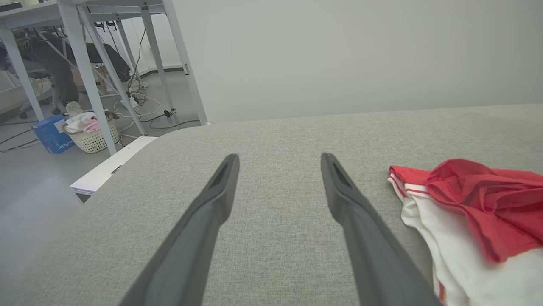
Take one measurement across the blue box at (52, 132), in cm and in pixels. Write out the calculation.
Actual span ≈ 23.5 cm
Opposite edges: (46, 118), (61, 153)
Apparent span = √((61 − 46)² + (153 − 118)²) = 38 px
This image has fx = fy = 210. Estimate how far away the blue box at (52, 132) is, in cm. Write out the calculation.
Depth = focal length × actual span ÷ apparent span = 210 × 23.5 ÷ 38 = 129.9 cm
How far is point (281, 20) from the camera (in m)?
0.562
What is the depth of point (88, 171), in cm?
109.8
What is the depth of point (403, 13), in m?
0.516
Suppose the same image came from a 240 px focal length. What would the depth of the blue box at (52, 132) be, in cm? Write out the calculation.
Depth = focal length × actual span ÷ apparent span = 240 × 23.5 ÷ 38 = 148.4 cm
